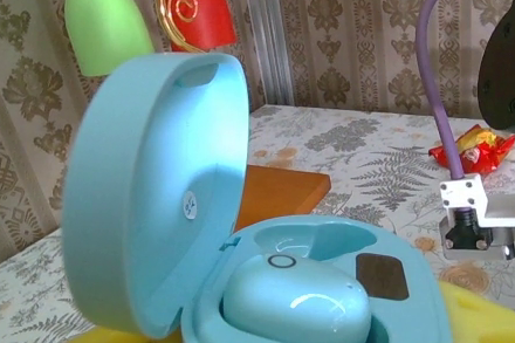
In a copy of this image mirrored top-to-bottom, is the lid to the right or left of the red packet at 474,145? left
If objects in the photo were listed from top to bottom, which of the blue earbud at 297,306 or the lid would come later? the blue earbud
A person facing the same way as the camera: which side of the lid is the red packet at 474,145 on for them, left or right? right
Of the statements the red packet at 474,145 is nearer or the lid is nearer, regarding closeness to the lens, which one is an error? the red packet is nearer
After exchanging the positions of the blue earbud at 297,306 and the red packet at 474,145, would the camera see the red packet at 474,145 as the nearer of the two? yes
